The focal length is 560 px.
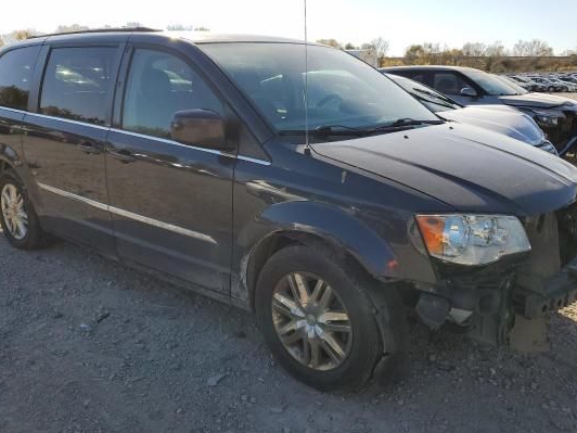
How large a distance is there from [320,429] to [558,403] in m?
1.22

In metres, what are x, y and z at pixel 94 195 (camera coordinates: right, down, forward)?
(-1.39, -0.15, 4.02)

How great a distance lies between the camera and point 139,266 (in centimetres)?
387

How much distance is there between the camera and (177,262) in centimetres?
353

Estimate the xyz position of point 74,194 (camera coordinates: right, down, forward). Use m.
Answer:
(-1.62, -0.16, 4.23)

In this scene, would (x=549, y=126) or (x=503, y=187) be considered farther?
(x=549, y=126)

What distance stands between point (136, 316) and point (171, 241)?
705 millimetres

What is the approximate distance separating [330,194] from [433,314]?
0.74 metres

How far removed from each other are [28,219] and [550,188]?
4208 millimetres

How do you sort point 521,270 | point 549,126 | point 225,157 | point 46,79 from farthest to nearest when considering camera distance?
point 549,126, point 46,79, point 225,157, point 521,270

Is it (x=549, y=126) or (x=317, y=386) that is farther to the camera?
(x=549, y=126)

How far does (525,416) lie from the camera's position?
2.74 m

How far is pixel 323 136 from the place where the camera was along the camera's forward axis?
124 inches

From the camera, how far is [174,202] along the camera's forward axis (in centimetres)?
342

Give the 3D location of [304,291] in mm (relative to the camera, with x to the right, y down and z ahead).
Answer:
(82, 388, 2892)

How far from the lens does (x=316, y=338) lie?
9.49 ft

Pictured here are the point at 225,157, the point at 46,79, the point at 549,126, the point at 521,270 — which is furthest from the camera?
the point at 549,126

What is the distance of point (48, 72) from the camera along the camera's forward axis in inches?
176

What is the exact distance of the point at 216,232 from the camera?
3235 mm

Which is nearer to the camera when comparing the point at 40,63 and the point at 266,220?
the point at 266,220

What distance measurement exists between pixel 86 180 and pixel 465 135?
266 centimetres

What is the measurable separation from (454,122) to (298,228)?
1.88 m

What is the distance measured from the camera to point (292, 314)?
117 inches
